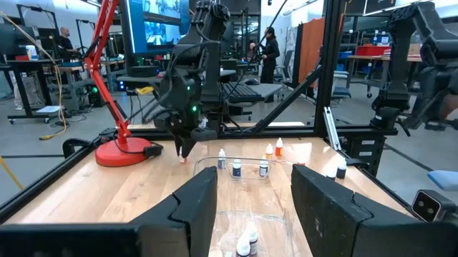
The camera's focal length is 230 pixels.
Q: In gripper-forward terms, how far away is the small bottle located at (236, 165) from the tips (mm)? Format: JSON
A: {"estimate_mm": 379}
